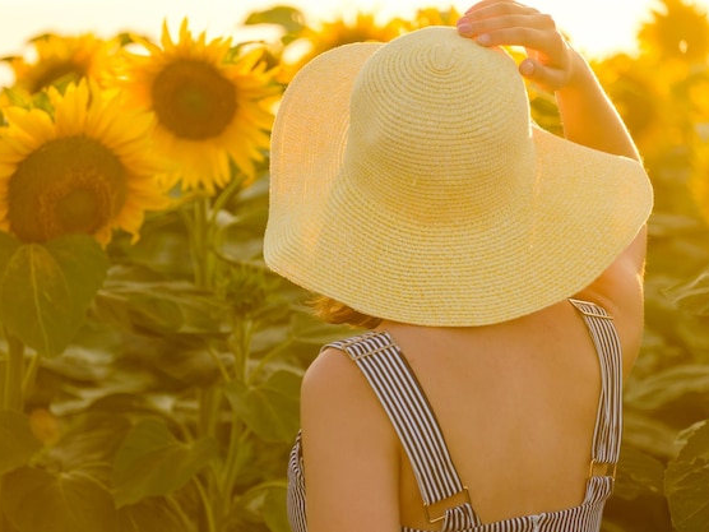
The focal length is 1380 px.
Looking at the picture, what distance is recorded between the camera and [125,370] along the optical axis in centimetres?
300

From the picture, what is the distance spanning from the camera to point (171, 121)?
10.7ft

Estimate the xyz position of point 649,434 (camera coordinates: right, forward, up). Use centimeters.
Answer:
(65, 305, -37)

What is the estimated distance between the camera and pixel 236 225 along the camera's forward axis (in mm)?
3072

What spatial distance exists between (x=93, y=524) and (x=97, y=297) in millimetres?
446

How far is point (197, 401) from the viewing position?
3263 millimetres

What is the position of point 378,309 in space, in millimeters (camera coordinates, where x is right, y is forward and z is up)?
(29, 1712, -54)

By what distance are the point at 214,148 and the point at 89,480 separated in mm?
925

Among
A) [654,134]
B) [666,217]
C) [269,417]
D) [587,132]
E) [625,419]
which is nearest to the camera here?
[587,132]

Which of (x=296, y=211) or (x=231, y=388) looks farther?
(x=231, y=388)

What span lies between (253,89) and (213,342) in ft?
2.08

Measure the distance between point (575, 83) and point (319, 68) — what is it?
1.27 feet

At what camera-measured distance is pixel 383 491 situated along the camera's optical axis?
1635 millimetres

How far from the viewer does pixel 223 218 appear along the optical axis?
3142 millimetres

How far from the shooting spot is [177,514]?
2.83 m

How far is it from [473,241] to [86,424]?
4.69 ft

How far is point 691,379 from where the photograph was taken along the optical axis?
2969mm

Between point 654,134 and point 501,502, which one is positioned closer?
point 501,502

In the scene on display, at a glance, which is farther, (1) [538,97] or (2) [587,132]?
(1) [538,97]

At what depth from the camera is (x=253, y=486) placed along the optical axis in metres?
3.11

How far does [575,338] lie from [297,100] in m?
0.57

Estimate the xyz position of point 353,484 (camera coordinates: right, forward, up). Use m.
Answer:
(0.00, 1.62, -0.26)

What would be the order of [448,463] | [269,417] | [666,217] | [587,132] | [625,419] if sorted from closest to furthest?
[448,463]
[587,132]
[269,417]
[625,419]
[666,217]
